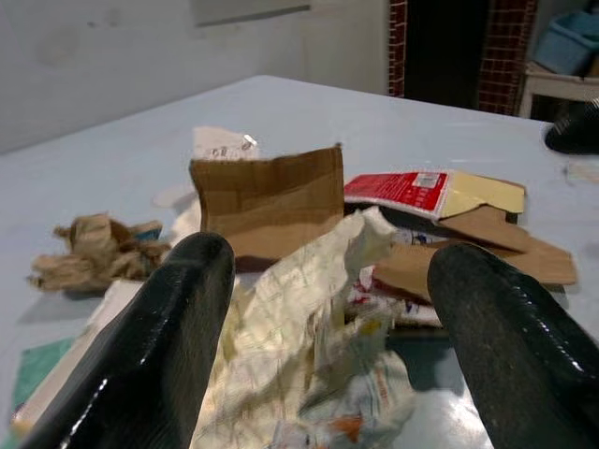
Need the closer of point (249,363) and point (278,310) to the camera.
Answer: Point (249,363).
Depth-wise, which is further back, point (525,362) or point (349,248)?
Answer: Point (349,248).
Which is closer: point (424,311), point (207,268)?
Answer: Point (207,268).
